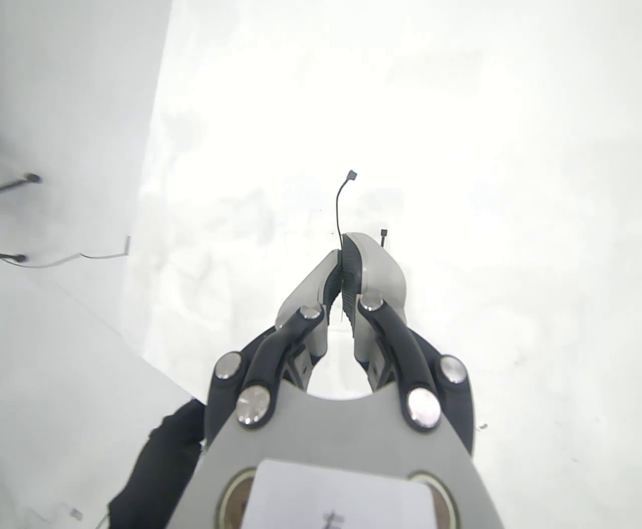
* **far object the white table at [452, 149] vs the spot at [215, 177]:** The spot at [215, 177].
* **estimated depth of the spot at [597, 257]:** 7 inches.
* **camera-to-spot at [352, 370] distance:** 10 inches.
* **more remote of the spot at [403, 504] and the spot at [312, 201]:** The spot at [312, 201].
